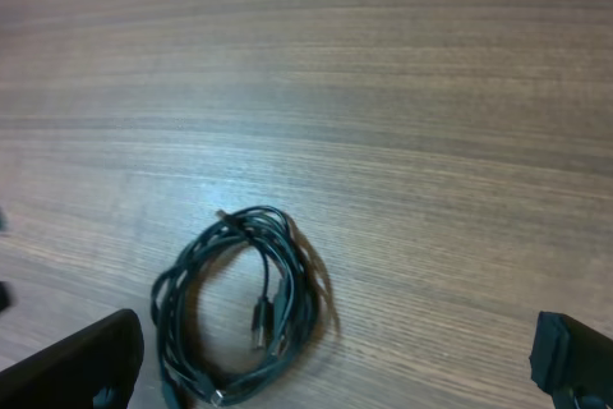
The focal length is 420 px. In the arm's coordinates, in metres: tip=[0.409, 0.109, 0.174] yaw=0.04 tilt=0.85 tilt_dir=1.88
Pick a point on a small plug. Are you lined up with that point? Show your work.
Small plug: at (262, 315)
Going straight down, the gripper lands at: (429, 342)
Error right in the image ≈ -0.105 m
Error up in the image ≈ 0.016 m
Image right, in the arm's axes = (cos(yaw), sin(yaw)) = (cos(0.04), sin(0.04)) = (0.999, 0.040)
Image up, in the arm's axes = (-sin(yaw), cos(yaw)) = (-0.040, 0.999)
Move = error right × image right + error up × image up = -0.105 × (0.999, 0.040) + 0.016 × (-0.040, 0.999) = (-0.106, 0.012) m
New position = tip + move = (0.409, 0.109) + (-0.106, 0.012) = (0.303, 0.121) m
Length of the move = √((-0.106)² + 0.012²) = 0.107 m
Lined up (within 0.02 m)? 0.107 ≥ 0.02, so no
